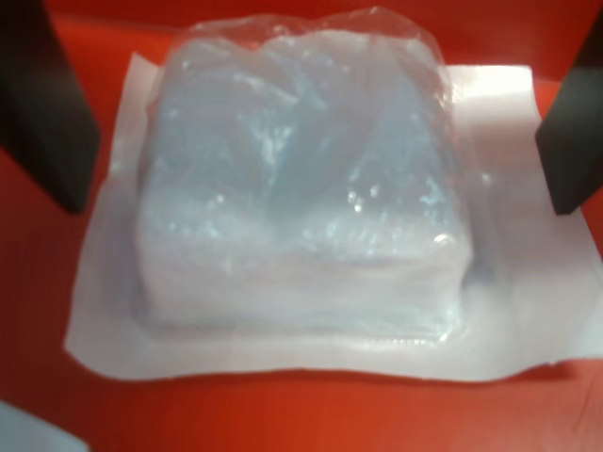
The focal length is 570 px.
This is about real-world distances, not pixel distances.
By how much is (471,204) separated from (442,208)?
0.077 feet

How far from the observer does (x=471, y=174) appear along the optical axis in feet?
0.36

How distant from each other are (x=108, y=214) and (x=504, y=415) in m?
0.08

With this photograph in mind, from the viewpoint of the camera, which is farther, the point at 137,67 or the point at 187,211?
the point at 137,67

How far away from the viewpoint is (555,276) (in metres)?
0.10

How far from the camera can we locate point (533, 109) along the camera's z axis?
11.8 centimetres

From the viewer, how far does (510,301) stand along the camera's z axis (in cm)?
9.4

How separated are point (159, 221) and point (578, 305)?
0.217 ft

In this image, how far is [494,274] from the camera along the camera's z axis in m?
0.10

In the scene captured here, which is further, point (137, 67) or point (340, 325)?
point (137, 67)

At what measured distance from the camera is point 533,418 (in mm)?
89

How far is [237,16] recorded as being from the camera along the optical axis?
0.436ft

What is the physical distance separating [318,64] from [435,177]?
0.03m

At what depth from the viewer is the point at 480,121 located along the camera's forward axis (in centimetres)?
11.7

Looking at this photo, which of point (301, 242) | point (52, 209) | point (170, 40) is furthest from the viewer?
point (170, 40)

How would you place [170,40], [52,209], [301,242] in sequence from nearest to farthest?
[301,242], [52,209], [170,40]

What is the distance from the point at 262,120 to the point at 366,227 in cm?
2.5

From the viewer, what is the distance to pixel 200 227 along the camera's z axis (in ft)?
0.26

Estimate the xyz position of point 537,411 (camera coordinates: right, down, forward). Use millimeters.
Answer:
(36, 30, 90)

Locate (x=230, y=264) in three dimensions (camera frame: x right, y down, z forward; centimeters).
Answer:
(-1.0, 0.6, 8.1)

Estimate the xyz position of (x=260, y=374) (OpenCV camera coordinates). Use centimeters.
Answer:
(-0.7, 2.5, 9.3)
